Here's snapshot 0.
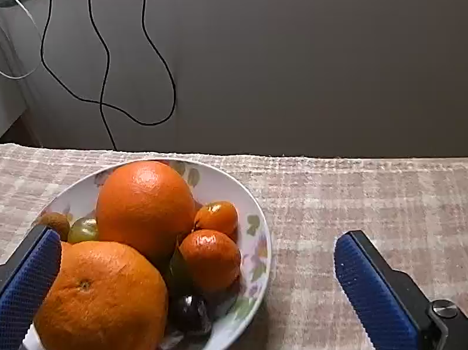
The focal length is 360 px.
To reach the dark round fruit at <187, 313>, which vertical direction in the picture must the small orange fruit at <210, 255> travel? Down.
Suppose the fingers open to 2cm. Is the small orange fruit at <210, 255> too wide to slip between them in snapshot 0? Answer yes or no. Yes.
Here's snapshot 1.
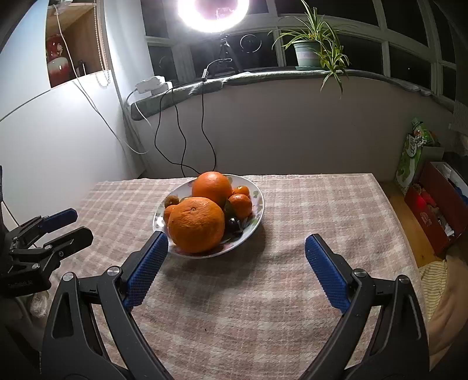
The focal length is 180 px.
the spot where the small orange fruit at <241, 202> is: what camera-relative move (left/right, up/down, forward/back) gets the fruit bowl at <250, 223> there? Left by 1.3cm, then up by 2.9cm, then forward by 0.5cm.
